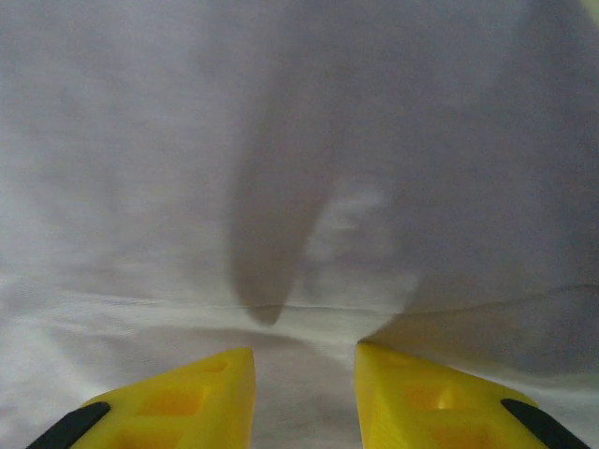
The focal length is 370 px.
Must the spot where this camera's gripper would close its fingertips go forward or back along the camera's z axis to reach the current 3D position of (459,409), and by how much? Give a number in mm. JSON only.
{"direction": "back", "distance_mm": 28}

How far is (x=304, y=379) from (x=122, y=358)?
0.068 meters

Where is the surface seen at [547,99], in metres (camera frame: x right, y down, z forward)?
(0.048, -0.024, 0.070)

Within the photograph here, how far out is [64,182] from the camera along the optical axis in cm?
10.6

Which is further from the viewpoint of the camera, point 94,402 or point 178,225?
point 178,225

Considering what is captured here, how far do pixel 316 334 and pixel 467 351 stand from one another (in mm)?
41

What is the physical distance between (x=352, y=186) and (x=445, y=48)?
3.4 cm

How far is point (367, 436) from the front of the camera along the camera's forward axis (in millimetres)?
80

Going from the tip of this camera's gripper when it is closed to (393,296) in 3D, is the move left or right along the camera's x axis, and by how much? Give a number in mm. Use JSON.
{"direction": "right", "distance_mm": 23}

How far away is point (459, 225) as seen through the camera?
8.4 cm

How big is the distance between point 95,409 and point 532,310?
0.312 feet

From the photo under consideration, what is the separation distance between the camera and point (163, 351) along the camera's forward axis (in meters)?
0.125

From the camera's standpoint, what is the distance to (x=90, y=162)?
0.101 m

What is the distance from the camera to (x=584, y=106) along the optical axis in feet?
0.226

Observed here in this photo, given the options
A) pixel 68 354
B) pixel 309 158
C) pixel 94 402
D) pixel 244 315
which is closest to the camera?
pixel 94 402

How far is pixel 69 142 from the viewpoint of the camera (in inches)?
3.93

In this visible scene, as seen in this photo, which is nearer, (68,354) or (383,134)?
(383,134)

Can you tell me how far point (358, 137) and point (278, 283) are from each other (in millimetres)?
46

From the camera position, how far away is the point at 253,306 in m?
0.107

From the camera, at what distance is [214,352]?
11.9cm

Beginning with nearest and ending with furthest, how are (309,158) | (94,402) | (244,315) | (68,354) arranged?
(94,402), (309,158), (244,315), (68,354)

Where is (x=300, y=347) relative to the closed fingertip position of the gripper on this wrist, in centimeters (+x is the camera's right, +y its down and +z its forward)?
(-0.1, 0.1, 1.6)

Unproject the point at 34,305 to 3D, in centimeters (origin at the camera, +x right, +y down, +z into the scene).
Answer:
(-9.3, 2.8, 12.7)

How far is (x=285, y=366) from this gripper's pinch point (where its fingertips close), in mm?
23

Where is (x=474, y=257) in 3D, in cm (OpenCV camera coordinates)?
(4.1, 0.8, 8.6)

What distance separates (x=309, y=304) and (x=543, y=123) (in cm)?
7.0
